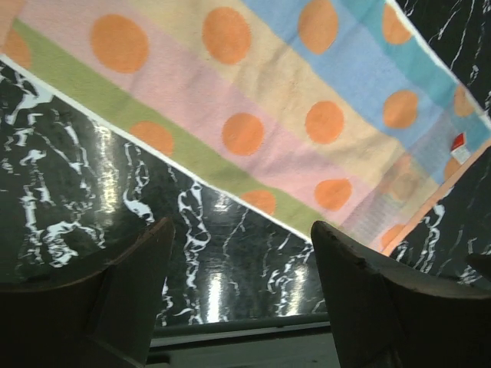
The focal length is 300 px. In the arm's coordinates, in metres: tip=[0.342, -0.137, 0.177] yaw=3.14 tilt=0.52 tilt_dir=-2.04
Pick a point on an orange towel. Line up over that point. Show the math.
Orange towel: at (253, 99)
Where the gripper would land: (202, 141)
Error right in the picture ~ 0.051 m
Error up in the picture ~ 0.040 m
Picture right, in the arm's axes = (cos(yaw), sin(yaw)) = (cos(3.14), sin(3.14)) = (-1.000, 0.002)
Picture up, in the arm's axes = (-sin(yaw), cos(yaw)) = (-0.002, -1.000)
Move = error right * picture right + error up * picture up = 0.051 * (-1.000, 0.002) + 0.040 * (-0.002, -1.000) = (-0.051, -0.040) m
New position = tip + move = (0.342, -0.137) + (-0.051, -0.040) = (0.291, -0.177) m
Length of the move = sqrt((-0.051)**2 + (-0.040)**2) = 0.065 m
Already lined up (within 0.02 m)? 0.065 >= 0.02, so no
